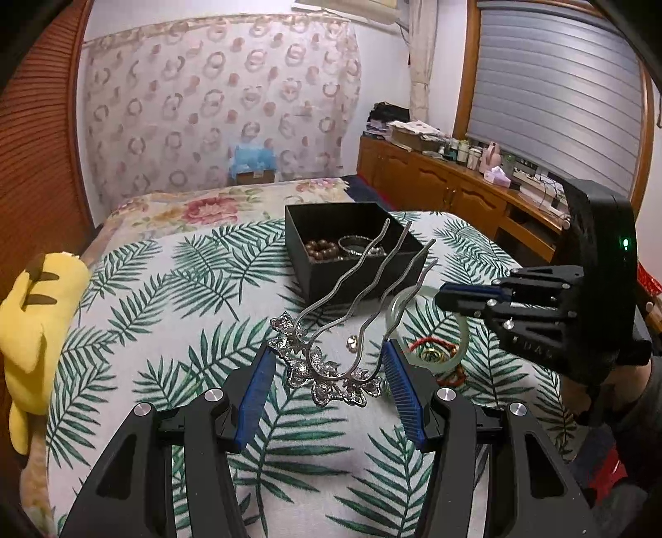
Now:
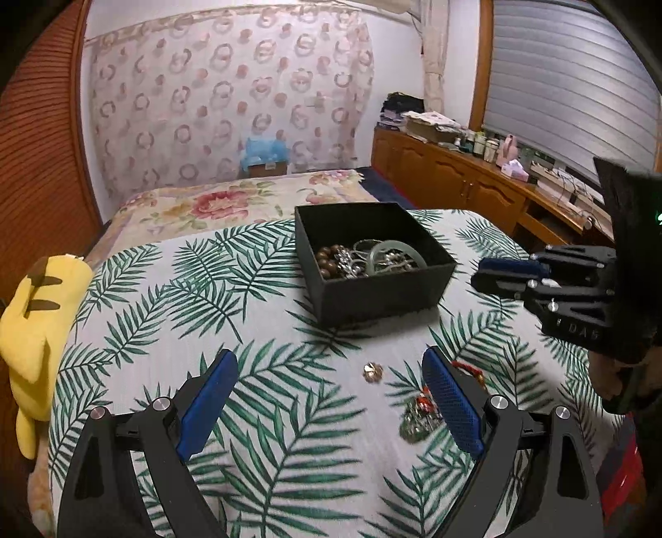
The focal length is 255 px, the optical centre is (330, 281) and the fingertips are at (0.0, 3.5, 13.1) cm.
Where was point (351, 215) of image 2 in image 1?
[337, 213]
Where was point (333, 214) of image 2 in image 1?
[320, 212]
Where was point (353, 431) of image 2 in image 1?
[339, 393]
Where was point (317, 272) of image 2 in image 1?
[304, 256]
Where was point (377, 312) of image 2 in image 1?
[359, 294]
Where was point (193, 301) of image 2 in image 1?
[193, 288]
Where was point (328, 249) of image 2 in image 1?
[315, 243]
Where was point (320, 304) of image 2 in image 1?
[308, 284]
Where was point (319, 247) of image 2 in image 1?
[307, 241]
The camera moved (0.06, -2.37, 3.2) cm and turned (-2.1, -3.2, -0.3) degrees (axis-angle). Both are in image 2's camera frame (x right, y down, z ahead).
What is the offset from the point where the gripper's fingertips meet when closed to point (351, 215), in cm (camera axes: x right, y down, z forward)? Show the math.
Match in image 1: (337, 213)
Lens distortion: small
Corrected for the turn = (337, 213) rotated by (2.1, 3.2, 0.3) degrees = (352, 203)
Parallax in y = 203 - 215 = -12 px
Pixels from centre = 203 - 281 = -78 px
Depth = (focal length * move down - pixels from centre * move ahead) / parallax = (255 * (-2.37) - (-78) * 3.2) / (-12) = (-604.35 - (-249.6)) / (-12) = -354.75 / (-12) = 29.6 cm
Right of the camera ≈ 2.4 cm
Down from the camera ≈ -7.9 cm
Offset = (right, down, depth) - fingertips = (2.4, -7.9, 29.6) - (0.0, 3.5, 13.1) = (2.4, -11.4, 16.5) cm
Between the fingers? no
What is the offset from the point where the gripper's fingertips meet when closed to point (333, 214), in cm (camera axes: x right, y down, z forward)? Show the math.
Match in image 1: (320, 212)
Lens distortion: small
Corrected for the turn = (320, 212) rotated by (2.1, 3.2, 0.3) degrees = (335, 202)
Parallax in y = 202 - 214 = -12 px
Pixels from centre = 202 - 281 = -79 px
Depth = (focal length * move down - pixels from centre * move ahead) / parallax = (255 * (-2.37) - (-79) * 3.2) / (-12) = (-604.35 - (-252.8)) / (-12) = -351.55 / (-12) = 29.3 cm
Right of the camera ≈ 0.3 cm
Down from the camera ≈ -7.9 cm
Offset = (right, down, depth) - fingertips = (0.3, -7.9, 29.3) - (0.0, 3.5, 13.1) = (0.3, -11.4, 16.2) cm
Between the fingers? no
